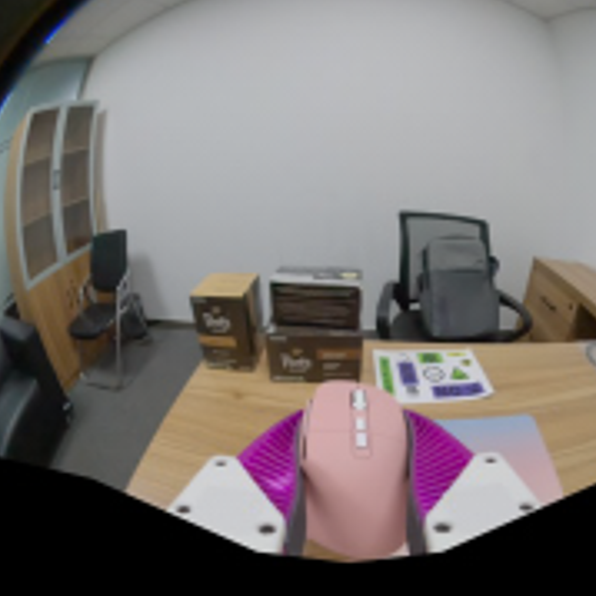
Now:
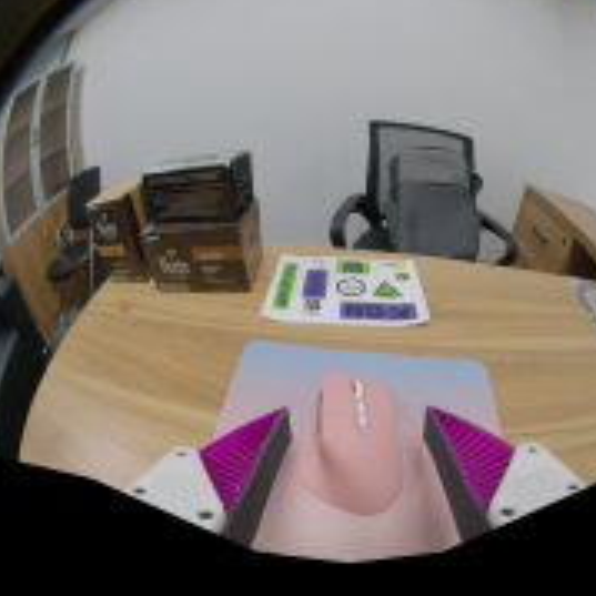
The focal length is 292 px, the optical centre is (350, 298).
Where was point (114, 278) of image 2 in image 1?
[214, 364]
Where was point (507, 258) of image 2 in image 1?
[524, 329]
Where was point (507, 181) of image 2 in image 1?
[515, 254]
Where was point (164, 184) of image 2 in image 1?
[295, 294]
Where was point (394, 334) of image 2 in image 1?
[473, 405]
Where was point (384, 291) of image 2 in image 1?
[457, 375]
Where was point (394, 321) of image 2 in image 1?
[470, 396]
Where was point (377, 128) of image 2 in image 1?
[406, 218]
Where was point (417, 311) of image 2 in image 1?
[483, 387]
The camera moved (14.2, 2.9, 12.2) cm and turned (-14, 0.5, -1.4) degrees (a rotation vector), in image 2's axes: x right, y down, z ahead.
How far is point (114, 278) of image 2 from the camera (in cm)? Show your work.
In image 1: (214, 364)
Lens distortion: too large to triangulate
Depth ~ 36.2 cm
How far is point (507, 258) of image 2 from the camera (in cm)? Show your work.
In image 1: (524, 329)
Lens distortion: too large to triangulate
Depth ~ 93.1 cm
